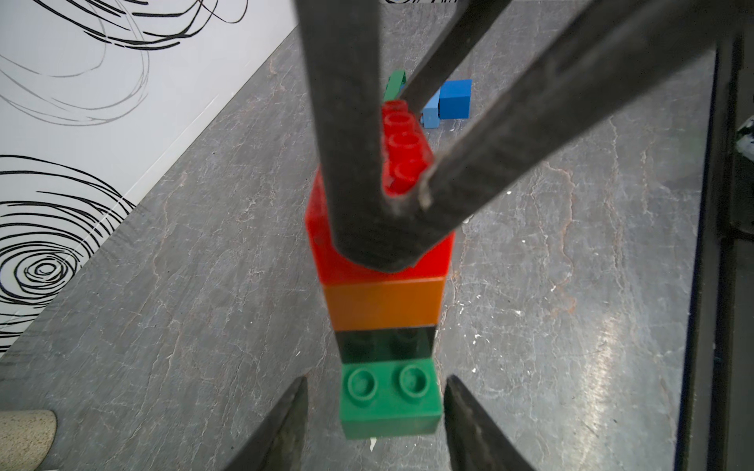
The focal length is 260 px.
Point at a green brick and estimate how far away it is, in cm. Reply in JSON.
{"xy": [391, 403], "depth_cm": 8.5}
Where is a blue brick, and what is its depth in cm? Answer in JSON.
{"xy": [456, 112], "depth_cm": 35.5}
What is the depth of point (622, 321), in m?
0.220
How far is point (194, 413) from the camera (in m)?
0.273
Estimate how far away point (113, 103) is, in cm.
43.1
